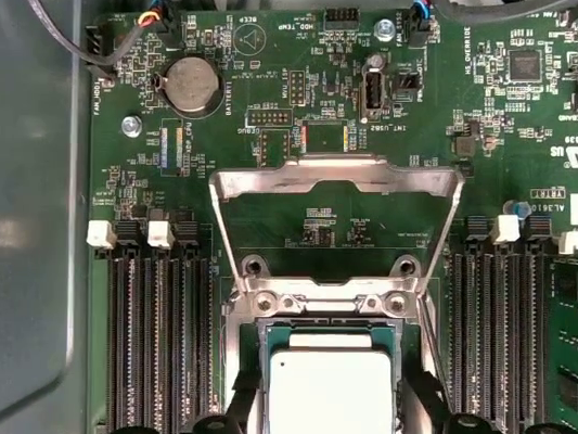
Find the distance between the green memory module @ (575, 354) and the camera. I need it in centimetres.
Around 13.0 centimetres

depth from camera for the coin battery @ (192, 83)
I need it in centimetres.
Around 15.7 centimetres

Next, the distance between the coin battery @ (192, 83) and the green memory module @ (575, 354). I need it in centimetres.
Around 15.8 centimetres

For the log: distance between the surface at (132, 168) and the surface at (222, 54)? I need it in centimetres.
Around 5.5 centimetres

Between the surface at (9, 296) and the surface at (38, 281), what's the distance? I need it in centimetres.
Around 1.3 centimetres

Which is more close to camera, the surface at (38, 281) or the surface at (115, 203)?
The surface at (38, 281)

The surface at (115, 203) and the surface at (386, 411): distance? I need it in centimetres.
Around 12.4 centimetres

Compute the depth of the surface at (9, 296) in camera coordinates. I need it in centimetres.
Around 12.8 centimetres

